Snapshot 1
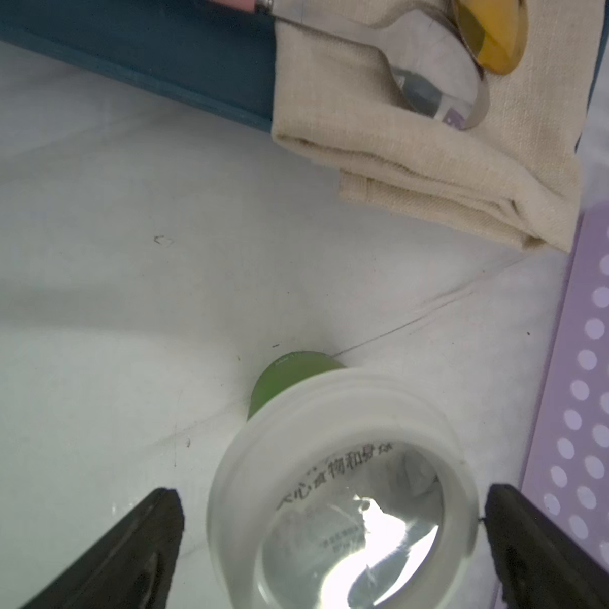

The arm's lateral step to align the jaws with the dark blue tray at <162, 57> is 52 mm to the left.
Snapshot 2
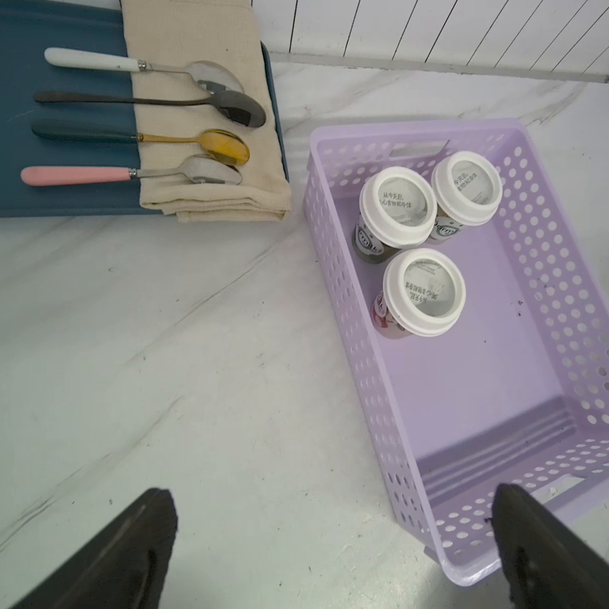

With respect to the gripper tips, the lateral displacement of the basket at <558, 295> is 252 mm to the right.
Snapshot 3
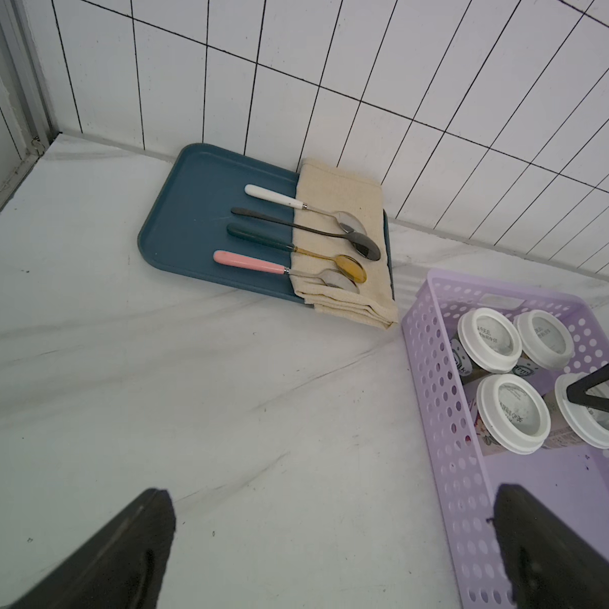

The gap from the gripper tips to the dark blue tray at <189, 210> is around 407 mm.
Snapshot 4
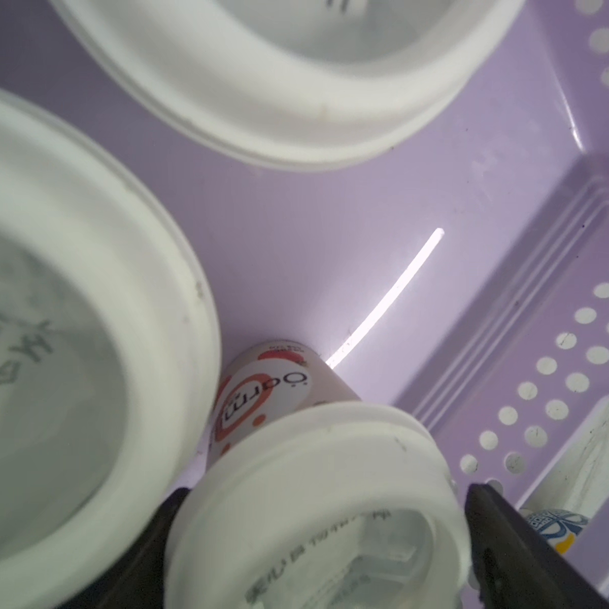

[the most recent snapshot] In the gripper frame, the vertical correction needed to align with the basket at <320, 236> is 52 mm up.
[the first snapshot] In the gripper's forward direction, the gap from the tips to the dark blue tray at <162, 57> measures 72 mm.
